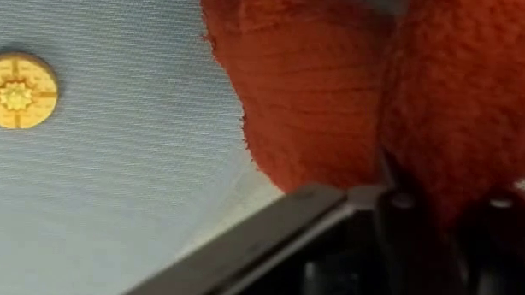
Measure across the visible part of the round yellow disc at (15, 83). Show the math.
Actual size ≈ 7.6 cm
Edges: (13, 53), (18, 128)
Size in pixels = √((18 − 13)² + (128 − 53)²) = 75 px
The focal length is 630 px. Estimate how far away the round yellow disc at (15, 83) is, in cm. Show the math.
Distance = focal length × actual size / size in pixels = 630 × 7.6 / 75 = 63.8 cm
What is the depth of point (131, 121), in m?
0.663
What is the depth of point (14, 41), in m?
0.598
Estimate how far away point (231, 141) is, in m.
0.701
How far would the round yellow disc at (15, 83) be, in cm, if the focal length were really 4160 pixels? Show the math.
Distance = focal length × actual size / size in pixels = 4160 × 7.6 / 75 = 421.5 cm
